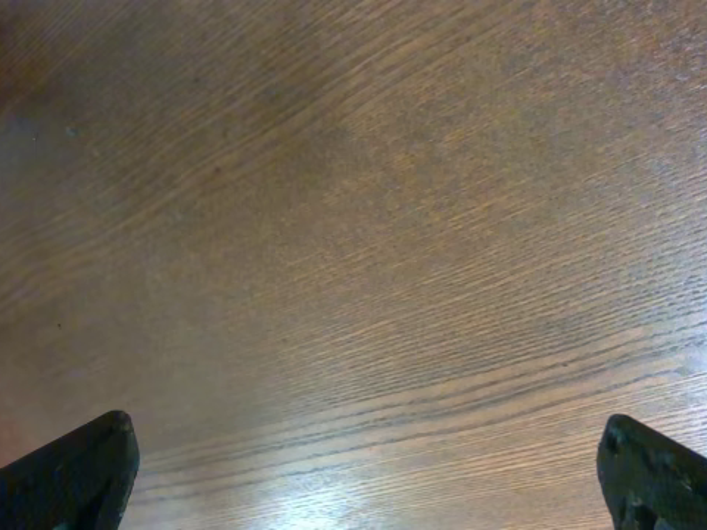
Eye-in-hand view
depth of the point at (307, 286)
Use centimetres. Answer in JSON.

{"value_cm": 25.6}

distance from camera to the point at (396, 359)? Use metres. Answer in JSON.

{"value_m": 0.250}

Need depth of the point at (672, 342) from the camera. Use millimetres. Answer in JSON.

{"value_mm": 204}

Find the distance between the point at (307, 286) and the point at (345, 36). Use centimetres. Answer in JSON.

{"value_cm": 12.4}

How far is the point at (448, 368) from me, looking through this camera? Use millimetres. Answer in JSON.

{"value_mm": 241}

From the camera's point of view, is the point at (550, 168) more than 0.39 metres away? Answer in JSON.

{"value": false}

